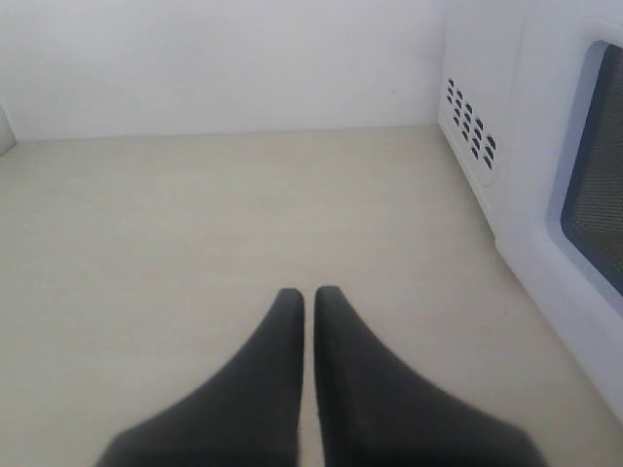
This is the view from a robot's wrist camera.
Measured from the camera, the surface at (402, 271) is 38.7 centimetres away.
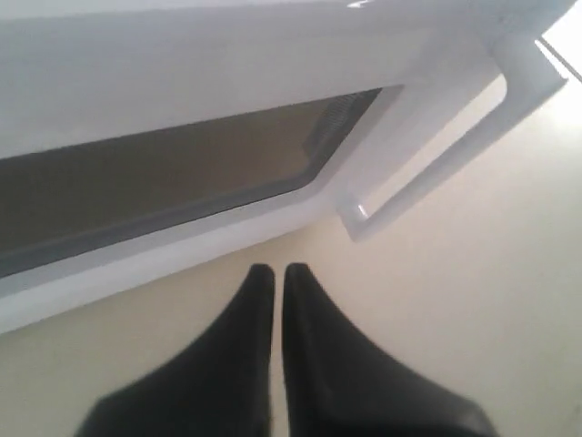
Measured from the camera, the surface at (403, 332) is 34.7 centimetres away.
